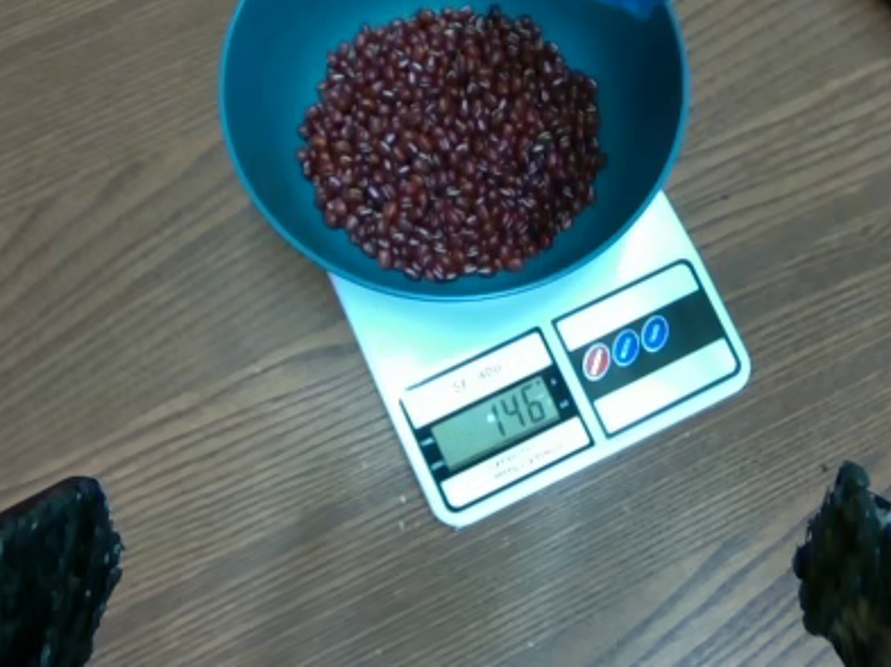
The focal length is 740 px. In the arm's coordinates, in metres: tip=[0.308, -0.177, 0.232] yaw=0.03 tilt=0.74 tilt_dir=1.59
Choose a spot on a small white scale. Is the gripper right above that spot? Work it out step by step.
Small white scale: at (540, 375)
Going straight down, the gripper lands at: (467, 492)
Offset right in the image ≈ 0.031 m
Offset up in the image ≈ 0.049 m
Image right, in the arm's axes = (cos(yaw), sin(yaw)) = (cos(0.03), sin(0.03)) = (1.000, 0.030)
Image up, in the arm's axes = (-sin(yaw), cos(yaw)) = (-0.030, 1.000)
Move = offset right × image right + offset up × image up = 0.031 × (1.000, 0.030) + 0.049 × (-0.030, 1.000) = (0.030, 0.050) m
Target = tip + move = (0.308, -0.177) + (0.030, 0.050) = (0.338, -0.127) m
Distance to move = √(0.030² + 0.050²) = 0.058 m
Lined up (within 0.02 m)? 0.058 ≥ 0.02, so no
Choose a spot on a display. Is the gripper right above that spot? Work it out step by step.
Display: at (513, 414)
Going straight down, the gripper lands at: (467, 492)
Offset right in the image ≈ 0.020 m
Offset up in the image ≈ 0.032 m
Image right, in the arm's axes = (cos(yaw), sin(yaw)) = (cos(0.03), sin(0.03)) = (1.000, 0.030)
Image up, in the arm's axes = (-sin(yaw), cos(yaw)) = (-0.030, 1.000)
Move = offset right × image right + offset up × image up = 0.020 × (1.000, 0.030) + 0.032 × (-0.030, 1.000) = (0.019, 0.033) m
Target = tip + move = (0.308, -0.177) + (0.019, 0.033) = (0.327, -0.144) m
Distance to move = √(0.019² + 0.033²) = 0.038 m
Lined up (within 0.02 m)? 0.038 ≥ 0.02, so no
